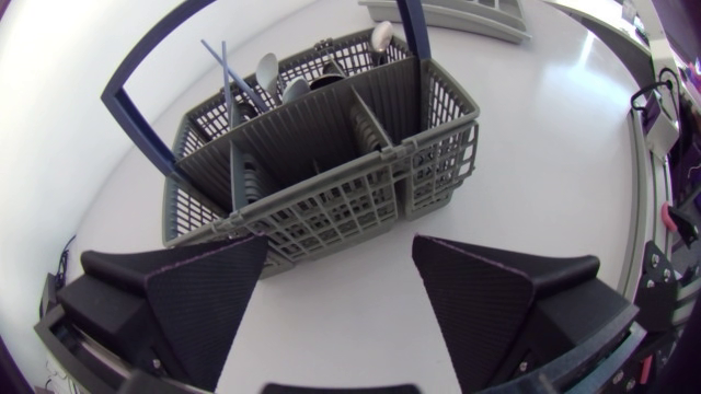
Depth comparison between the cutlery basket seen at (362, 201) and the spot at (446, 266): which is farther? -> The cutlery basket seen at (362, 201)
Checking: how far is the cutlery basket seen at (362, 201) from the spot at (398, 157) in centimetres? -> 4.4cm
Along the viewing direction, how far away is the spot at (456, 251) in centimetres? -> 7.4cm
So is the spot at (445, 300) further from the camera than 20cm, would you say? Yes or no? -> No
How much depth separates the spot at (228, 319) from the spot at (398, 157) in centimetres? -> 5.5cm
